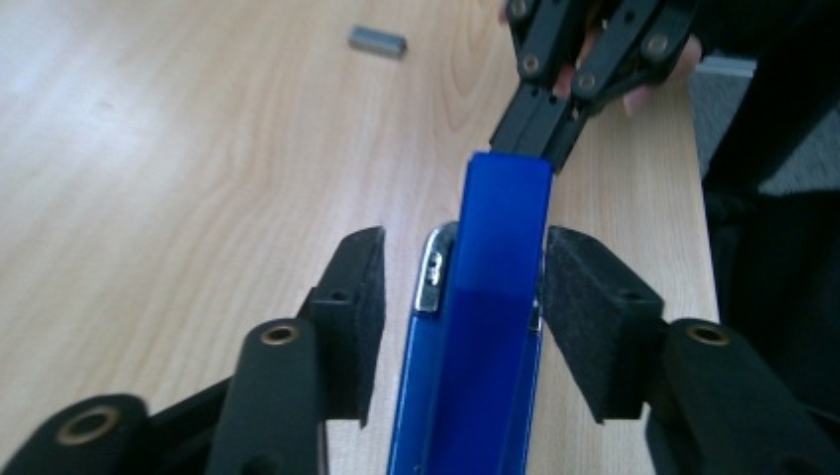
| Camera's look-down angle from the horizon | 62 deg |
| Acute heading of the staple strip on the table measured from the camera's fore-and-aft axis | 67 deg |
